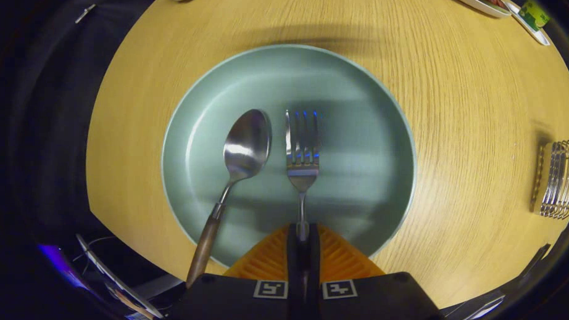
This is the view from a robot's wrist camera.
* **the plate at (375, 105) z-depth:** 13 cm
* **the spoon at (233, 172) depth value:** 17 cm
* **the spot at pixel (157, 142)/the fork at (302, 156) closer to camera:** the fork at (302, 156)
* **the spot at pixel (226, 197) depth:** 17 cm
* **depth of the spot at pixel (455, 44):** 12 cm
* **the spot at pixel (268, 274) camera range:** 8 cm
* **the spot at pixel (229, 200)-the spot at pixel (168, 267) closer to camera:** the spot at pixel (229, 200)
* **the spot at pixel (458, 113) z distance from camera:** 13 cm
